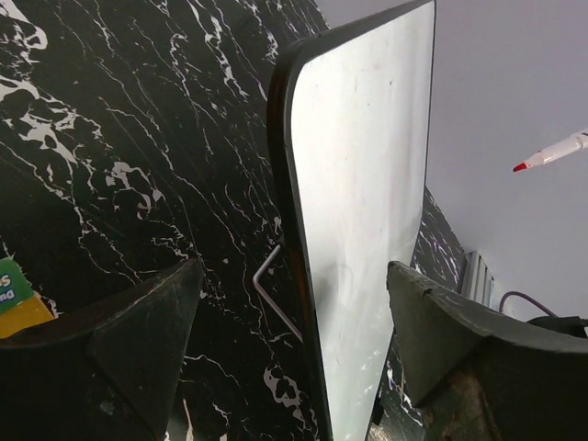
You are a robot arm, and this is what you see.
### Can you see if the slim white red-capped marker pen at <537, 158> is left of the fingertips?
nope

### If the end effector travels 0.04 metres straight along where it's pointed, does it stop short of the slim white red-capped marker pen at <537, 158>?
yep

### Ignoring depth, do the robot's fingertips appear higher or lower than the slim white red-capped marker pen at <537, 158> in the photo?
lower

